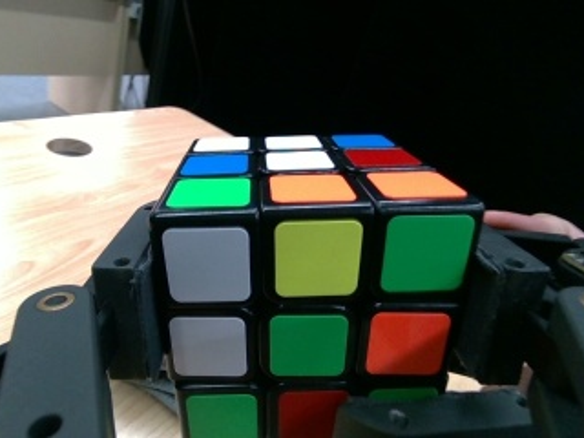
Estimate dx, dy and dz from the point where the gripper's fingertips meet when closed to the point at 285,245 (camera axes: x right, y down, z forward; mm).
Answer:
(-1, 3, -38)

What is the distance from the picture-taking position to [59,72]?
5.099 ft

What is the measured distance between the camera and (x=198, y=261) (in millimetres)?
75

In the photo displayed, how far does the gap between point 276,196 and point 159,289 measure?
1.18 inches

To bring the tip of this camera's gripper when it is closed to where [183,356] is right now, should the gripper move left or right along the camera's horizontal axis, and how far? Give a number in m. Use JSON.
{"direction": "left", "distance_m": 0.023}

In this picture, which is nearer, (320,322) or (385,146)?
(320,322)

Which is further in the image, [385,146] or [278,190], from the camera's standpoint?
[385,146]

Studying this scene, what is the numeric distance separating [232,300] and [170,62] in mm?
1540

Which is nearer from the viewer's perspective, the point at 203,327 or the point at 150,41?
the point at 203,327

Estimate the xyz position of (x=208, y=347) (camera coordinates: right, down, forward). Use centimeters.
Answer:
(-1.7, 2.7, 8.1)

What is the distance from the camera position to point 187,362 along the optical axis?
0.083 meters

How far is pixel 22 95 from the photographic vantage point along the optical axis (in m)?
1.895

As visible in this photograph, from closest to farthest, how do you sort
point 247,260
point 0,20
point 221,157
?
point 247,260 → point 221,157 → point 0,20

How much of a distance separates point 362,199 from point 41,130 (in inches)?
19.76

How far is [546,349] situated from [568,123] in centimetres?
98.9

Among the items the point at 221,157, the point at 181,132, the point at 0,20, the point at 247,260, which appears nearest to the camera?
the point at 247,260

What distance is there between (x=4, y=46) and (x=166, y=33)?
23.44 inches

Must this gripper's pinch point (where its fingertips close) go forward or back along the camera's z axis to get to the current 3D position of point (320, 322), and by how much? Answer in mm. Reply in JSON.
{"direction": "back", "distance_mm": 32}

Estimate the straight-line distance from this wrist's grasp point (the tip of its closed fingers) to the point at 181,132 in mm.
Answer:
510

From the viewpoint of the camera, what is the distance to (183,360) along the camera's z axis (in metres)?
0.082

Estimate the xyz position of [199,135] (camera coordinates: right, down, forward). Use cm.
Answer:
(-13.9, -12.4, 58.5)

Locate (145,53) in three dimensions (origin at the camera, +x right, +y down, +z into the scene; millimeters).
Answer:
(-570, -641, 1487)

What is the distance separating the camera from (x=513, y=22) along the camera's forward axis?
87.9 cm

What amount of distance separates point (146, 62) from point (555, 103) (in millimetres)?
1327

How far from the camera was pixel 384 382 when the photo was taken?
8.4 centimetres

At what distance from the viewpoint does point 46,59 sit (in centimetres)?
148.8

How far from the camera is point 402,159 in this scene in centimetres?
9.7
